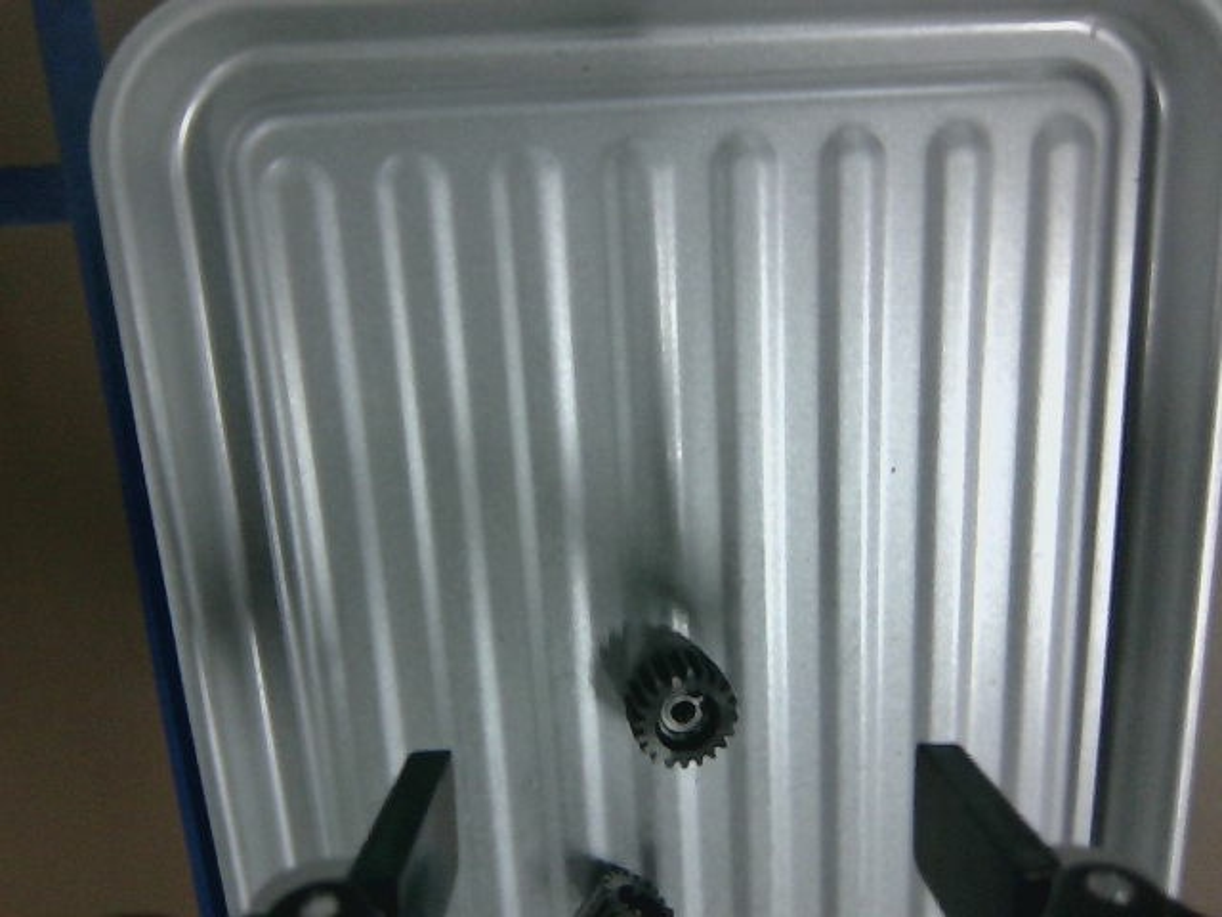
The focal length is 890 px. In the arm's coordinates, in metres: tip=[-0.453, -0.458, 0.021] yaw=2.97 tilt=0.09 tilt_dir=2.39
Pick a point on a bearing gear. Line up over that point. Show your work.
Bearing gear: pixel (680, 702)
Going straight down, the gripper lands at: (669, 740)
Offset right in the image ≈ 0.002 m
Offset up in the image ≈ 0.005 m
Image right, in the arm's axes = (cos(yaw), sin(yaw)) = (cos(2.97), sin(2.97)) = (-0.985, 0.171)
Image up, in the arm's axes = (-sin(yaw), cos(yaw)) = (-0.171, -0.985)
Move = offset right · image right + offset up · image up = 0.002 · (-0.985, 0.171) + 0.005 · (-0.171, -0.985) = (-0.003, -0.005) m
Goal = tip + move = (-0.453, -0.458) + (-0.003, -0.005) = (-0.456, -0.463) m
Length of the move = √((-0.003)² + (-0.005)²) = 0.006 m
Lined up before moving (within 0.02 m)? 0.006 < 0.02, so yes
